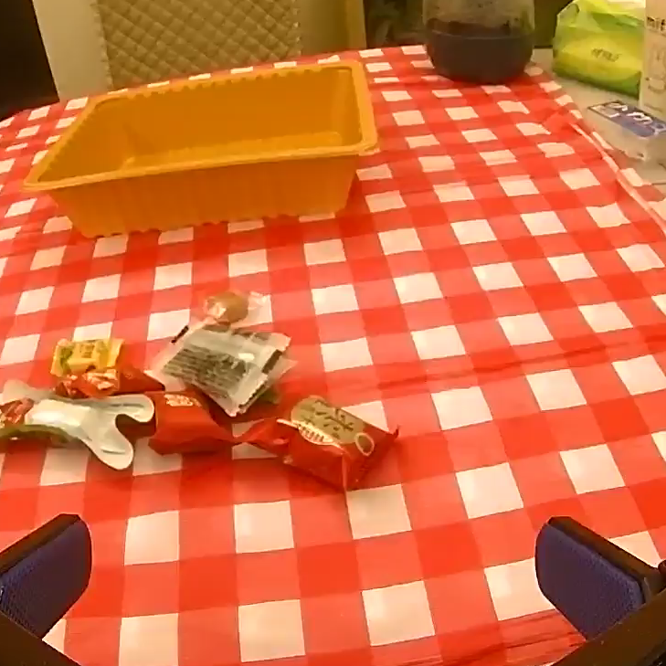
If the orange ribbed plastic tray at column 211, row 136 slid sideways at a constant speed, which way, left or right, would get it out of the photo later?

right

Which side of the image, right or left, is farther from the red-and-white checked cloth at column 505, row 301?

left

